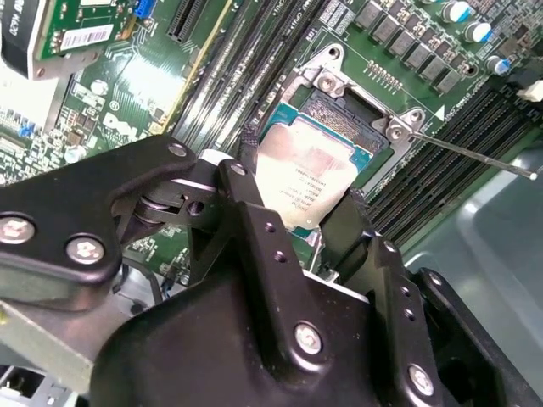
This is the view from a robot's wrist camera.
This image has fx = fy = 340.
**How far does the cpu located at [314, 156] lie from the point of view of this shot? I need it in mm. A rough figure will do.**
About 138 mm

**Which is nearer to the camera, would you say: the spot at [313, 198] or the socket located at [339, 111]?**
The spot at [313, 198]

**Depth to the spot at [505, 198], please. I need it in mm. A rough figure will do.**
About 185 mm

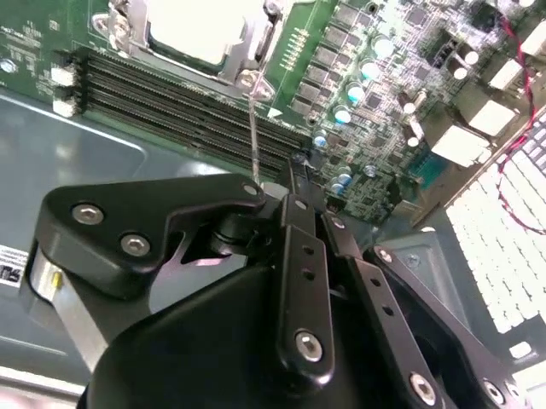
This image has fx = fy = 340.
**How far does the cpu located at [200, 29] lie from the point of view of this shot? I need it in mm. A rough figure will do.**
About 168 mm

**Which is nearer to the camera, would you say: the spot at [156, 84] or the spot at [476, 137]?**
The spot at [476, 137]

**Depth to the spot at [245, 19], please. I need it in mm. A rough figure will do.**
About 164 mm

